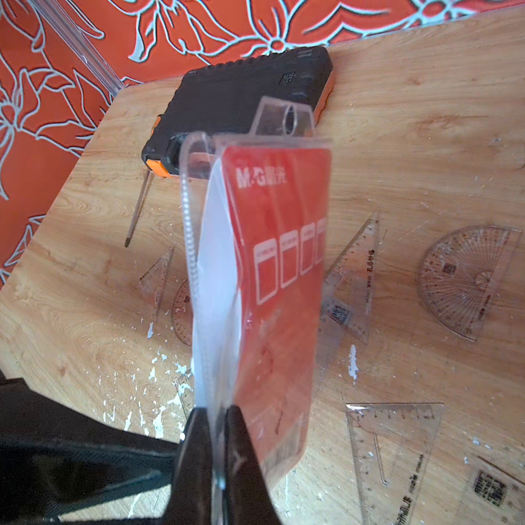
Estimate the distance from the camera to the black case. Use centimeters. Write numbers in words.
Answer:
forty-two centimetres
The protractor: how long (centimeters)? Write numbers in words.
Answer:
nine centimetres
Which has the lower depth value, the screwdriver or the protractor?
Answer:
the protractor
